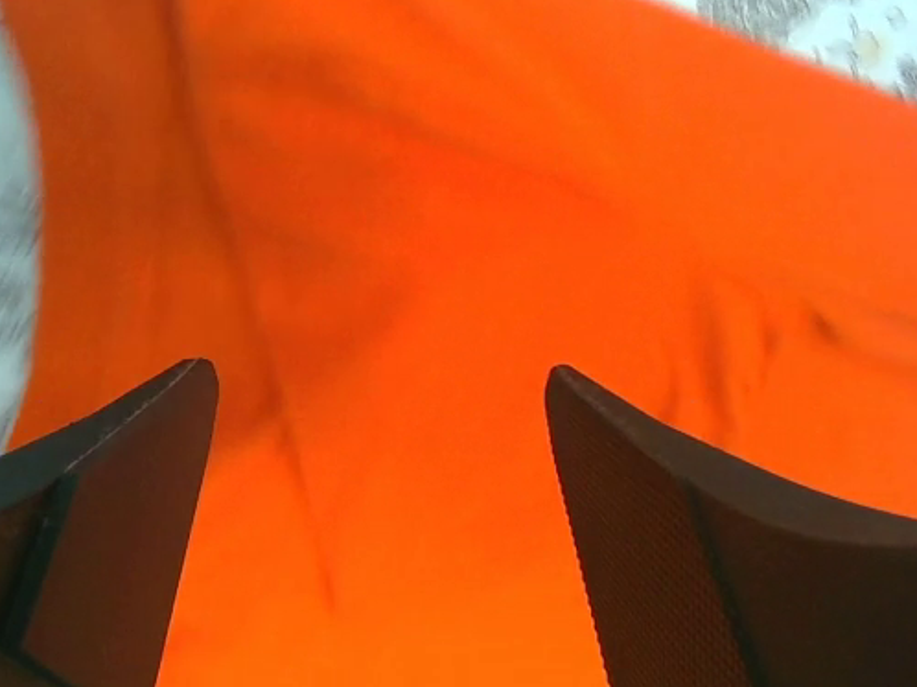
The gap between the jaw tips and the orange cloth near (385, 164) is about 0.077 m.
